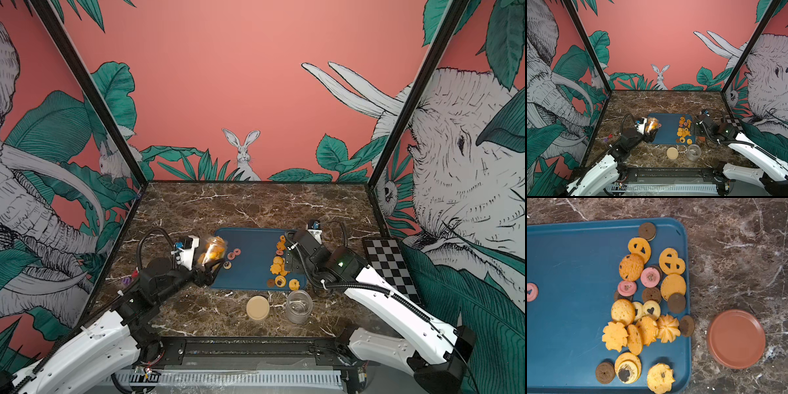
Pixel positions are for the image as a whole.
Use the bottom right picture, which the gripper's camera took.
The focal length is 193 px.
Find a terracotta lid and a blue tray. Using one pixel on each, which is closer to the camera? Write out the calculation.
Terracotta lid: pixel (736, 339), depth ≈ 28.2 cm
Blue tray: pixel (566, 365), depth ≈ 31.0 cm
Depths: 28.2 < 31.0
Closer: terracotta lid
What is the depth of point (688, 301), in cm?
30.3
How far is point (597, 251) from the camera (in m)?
0.341
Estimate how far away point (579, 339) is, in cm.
31.5
